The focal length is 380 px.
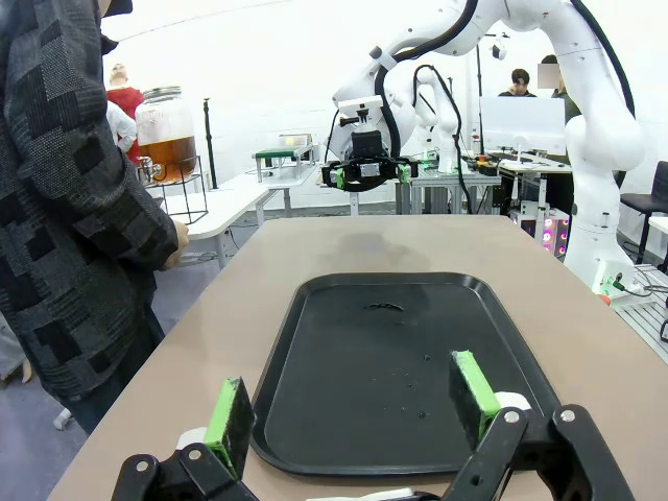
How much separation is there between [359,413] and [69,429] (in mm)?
1590

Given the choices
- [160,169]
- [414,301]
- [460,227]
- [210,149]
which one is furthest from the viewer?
[210,149]

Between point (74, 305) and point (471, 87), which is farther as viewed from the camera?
point (471, 87)

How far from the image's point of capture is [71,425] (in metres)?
1.239

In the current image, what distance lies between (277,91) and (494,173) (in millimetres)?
2237

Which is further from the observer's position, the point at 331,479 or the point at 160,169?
the point at 160,169

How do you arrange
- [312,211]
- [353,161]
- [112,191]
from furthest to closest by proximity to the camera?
[312,211]
[353,161]
[112,191]

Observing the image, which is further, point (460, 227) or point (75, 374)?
point (460, 227)

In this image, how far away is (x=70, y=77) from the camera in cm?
29.7

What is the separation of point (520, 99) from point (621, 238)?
6.425ft

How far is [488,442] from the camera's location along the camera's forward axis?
0.261ft

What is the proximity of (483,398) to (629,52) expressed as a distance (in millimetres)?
3800

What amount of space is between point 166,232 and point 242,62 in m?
3.488

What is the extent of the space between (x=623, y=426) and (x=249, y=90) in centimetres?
382.4

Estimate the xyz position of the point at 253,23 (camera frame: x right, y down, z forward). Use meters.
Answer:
(-0.805, -2.293, 3.169)

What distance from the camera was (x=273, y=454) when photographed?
0.267m

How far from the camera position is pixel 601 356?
0.336 m

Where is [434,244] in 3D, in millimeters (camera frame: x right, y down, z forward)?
(183, -22, 680)

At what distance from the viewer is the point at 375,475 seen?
23.5 centimetres

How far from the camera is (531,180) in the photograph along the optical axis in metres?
2.384

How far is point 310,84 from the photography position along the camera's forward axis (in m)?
3.365

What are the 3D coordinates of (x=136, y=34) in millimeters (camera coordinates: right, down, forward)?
(-2194, -2450, 3257)

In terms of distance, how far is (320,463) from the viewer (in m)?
0.258
